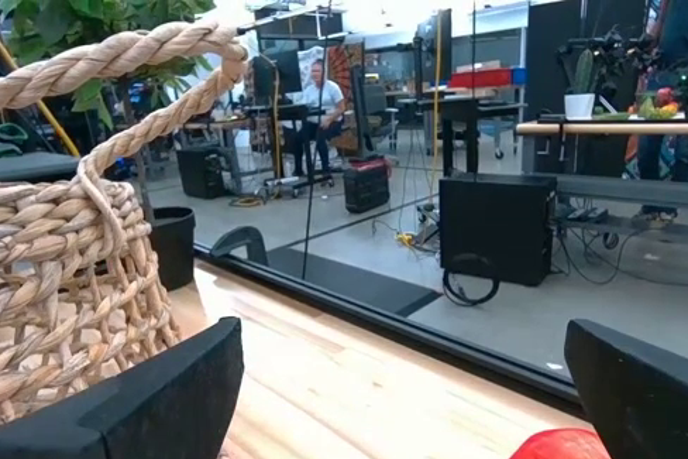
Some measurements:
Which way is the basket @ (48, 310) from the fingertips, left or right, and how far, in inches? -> left 5.9 in
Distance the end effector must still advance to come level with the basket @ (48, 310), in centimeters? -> about 8.0 cm
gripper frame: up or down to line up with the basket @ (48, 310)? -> down
